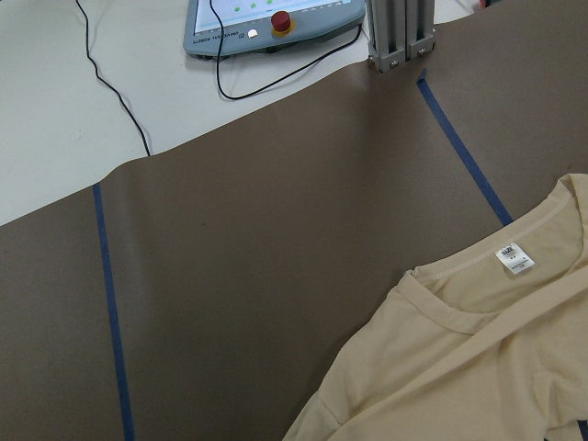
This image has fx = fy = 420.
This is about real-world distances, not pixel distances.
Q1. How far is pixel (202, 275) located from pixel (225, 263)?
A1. 0.027m

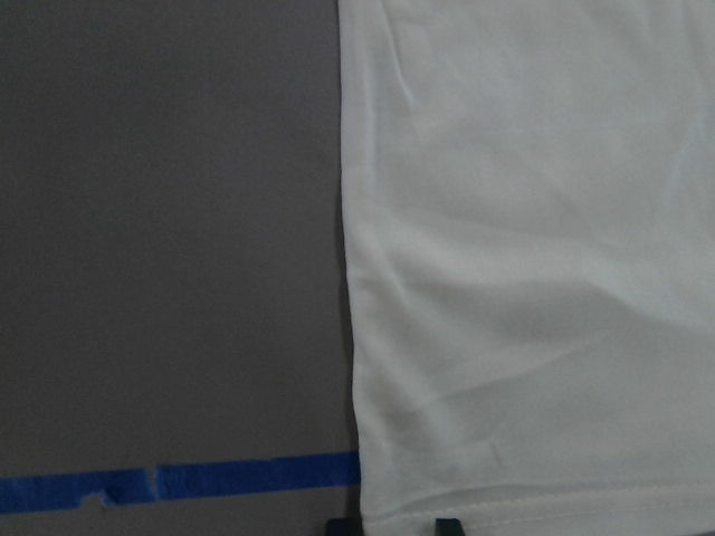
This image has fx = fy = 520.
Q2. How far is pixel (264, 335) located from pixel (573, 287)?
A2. 0.100m

